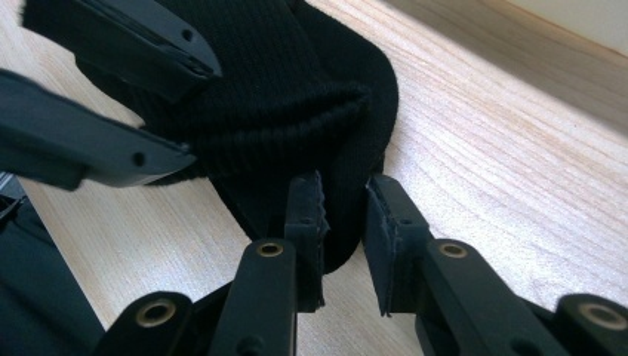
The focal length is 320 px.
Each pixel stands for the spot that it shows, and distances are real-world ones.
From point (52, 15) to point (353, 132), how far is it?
0.081m

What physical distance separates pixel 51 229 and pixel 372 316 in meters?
0.164

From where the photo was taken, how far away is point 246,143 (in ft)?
0.331

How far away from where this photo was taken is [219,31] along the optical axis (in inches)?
4.92

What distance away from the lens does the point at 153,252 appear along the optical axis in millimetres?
143

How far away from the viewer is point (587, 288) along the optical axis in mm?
98

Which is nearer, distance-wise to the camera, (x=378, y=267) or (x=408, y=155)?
(x=378, y=267)

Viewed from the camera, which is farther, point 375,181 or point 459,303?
point 375,181

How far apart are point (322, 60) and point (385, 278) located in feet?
0.273

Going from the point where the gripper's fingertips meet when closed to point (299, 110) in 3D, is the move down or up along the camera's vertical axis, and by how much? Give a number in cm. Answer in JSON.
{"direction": "up", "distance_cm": 2.8}

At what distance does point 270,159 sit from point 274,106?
1.7 centimetres

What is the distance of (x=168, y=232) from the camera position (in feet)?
0.471

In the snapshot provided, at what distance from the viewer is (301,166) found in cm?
10.3

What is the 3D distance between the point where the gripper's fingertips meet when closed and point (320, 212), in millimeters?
41

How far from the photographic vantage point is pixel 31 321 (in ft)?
0.734

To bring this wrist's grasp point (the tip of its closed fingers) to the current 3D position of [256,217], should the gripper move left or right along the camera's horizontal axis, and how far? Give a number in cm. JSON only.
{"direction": "left", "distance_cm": 2.7}

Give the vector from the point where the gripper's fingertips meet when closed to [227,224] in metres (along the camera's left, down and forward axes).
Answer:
(0.045, 0.013, 0.024)

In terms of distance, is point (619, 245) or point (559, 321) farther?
point (619, 245)

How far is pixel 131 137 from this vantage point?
0.067 m

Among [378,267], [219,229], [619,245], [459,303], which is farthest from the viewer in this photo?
[219,229]

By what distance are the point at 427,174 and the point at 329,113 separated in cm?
4.6

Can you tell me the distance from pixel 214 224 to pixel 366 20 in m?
0.112

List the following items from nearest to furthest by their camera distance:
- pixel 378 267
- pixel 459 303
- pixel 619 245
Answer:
pixel 459 303, pixel 378 267, pixel 619 245

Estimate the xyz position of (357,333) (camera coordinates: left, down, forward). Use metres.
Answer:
(-0.016, 0.054, 0.113)

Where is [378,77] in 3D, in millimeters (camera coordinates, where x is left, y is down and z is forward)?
(-22, -33, 108)

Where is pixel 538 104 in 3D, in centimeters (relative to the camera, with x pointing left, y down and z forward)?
(-8.1, -2.6, 11.5)

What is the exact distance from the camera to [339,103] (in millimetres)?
103
